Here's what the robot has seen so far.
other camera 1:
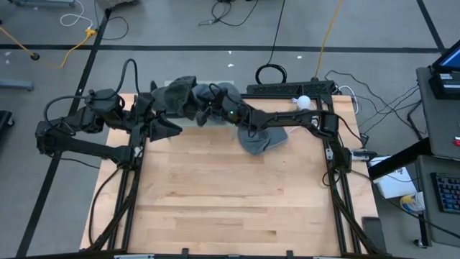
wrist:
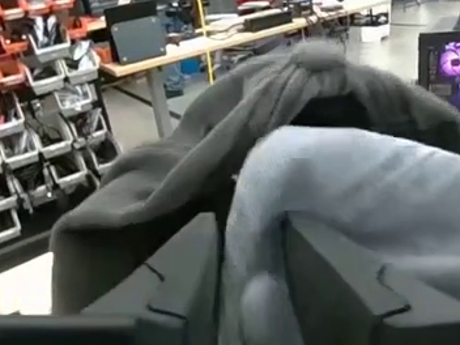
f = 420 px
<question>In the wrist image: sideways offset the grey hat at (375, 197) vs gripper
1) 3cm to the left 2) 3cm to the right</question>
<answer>2)</answer>
